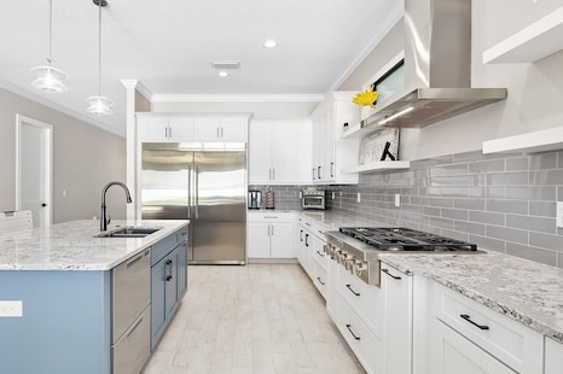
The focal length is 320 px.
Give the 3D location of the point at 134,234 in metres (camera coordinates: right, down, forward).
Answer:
(-1.15, 0.37, 2.33)

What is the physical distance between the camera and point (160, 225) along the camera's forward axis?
9.31 ft

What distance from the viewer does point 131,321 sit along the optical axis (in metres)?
1.70

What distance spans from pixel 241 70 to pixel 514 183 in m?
3.46

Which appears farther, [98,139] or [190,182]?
[98,139]

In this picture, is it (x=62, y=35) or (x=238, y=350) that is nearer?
(x=238, y=350)

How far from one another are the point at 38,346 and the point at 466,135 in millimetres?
2584

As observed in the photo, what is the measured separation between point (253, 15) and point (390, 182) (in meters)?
2.01

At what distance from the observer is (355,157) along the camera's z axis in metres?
3.69

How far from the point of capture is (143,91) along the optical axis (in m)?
4.82

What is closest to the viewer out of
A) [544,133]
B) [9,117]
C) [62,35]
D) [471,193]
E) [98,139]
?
[544,133]

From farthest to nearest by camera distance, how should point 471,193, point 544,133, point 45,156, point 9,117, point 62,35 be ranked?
point 45,156 > point 9,117 > point 62,35 > point 471,193 > point 544,133

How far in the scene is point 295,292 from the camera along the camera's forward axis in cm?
374

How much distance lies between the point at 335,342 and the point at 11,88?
5.85m

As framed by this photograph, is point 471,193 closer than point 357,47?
Yes

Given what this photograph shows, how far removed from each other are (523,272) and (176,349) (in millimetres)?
2176

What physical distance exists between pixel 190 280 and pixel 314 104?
3.53 meters

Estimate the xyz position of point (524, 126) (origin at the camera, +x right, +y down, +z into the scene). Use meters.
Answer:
(1.14, -0.29, 1.68)

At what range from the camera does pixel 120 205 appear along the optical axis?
918cm

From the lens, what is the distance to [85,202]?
6.93 meters

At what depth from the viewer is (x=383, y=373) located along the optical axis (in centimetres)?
176

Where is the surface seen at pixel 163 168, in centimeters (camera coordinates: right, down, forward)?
(-182, -28, 467)

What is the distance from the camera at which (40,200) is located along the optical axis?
542 cm
